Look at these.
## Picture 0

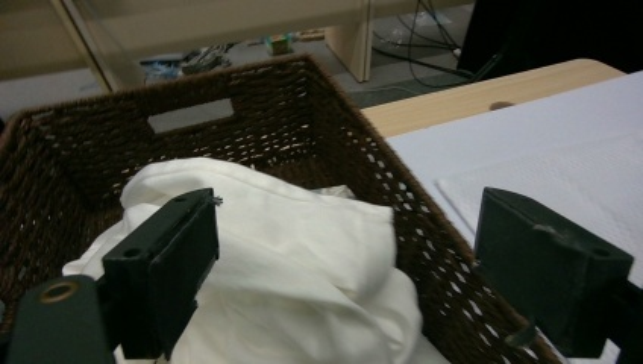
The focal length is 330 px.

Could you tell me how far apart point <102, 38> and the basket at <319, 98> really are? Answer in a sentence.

The distance is about 51.1 inches.

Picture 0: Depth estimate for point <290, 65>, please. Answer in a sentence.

It's roughly 13.9 inches from the lens.

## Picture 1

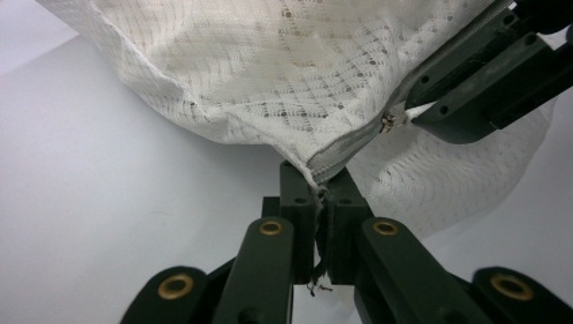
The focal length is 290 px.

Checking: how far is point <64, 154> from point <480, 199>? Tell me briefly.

Approximately 9.7 inches.

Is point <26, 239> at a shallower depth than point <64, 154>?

Yes.

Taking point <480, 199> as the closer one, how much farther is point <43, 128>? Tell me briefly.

By about 1.4 inches.

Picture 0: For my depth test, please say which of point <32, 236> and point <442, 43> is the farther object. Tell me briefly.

Point <442, 43>, I'd say.

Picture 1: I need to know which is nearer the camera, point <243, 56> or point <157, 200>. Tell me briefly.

Point <243, 56>.

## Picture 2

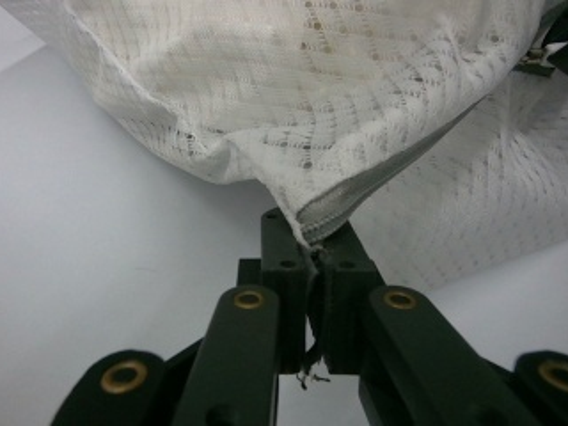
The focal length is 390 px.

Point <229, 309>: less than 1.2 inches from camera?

No.

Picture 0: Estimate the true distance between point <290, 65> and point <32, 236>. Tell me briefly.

Close to 11.3 inches.

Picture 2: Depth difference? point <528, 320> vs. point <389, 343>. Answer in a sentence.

Depth difference is 3.5 inches.

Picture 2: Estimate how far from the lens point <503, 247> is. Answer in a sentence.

It's roughly 6.6 inches from the lens.

